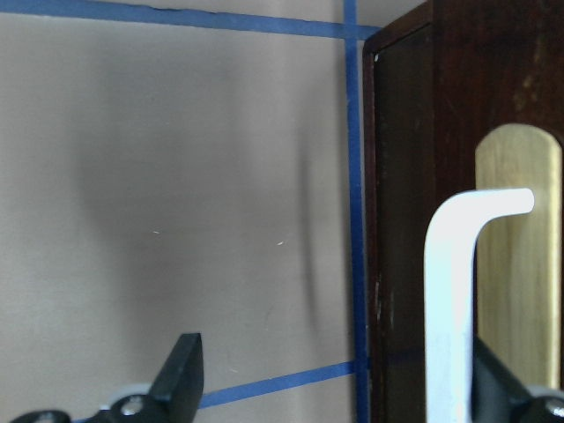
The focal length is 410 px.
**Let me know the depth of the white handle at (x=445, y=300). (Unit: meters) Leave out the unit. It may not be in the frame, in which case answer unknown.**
0.132

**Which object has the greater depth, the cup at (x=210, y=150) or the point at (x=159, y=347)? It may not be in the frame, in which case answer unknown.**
unknown

